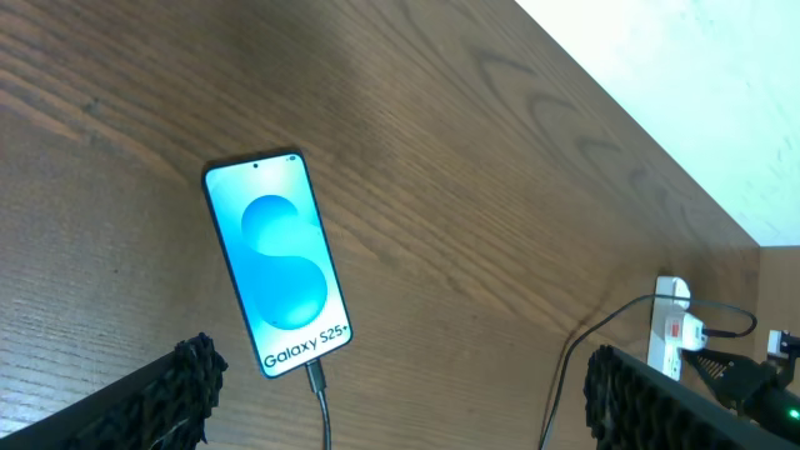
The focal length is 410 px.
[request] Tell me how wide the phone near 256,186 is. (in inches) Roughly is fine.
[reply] 3
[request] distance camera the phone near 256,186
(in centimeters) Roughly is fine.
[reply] 29
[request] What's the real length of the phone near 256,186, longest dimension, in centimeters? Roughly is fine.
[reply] 16
